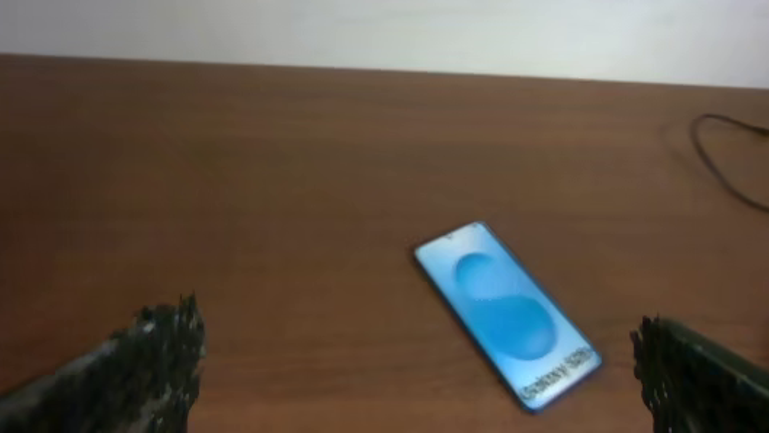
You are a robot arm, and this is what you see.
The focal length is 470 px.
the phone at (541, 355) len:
15 centimeters
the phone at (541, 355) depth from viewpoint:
35 centimeters
